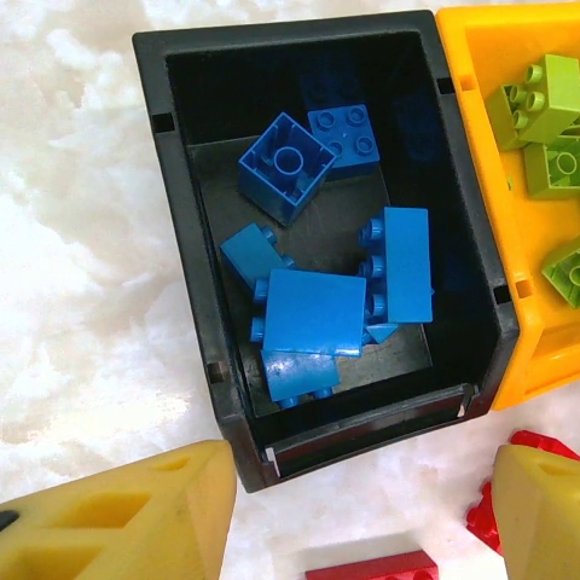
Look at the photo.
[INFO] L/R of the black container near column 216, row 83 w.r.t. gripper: Left.
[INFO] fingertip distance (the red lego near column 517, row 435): 20 cm.
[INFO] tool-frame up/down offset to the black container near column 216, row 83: 6 cm up.
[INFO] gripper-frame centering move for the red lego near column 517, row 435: 9 cm right / 12 cm down.
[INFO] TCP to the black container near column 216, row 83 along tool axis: 14 cm.
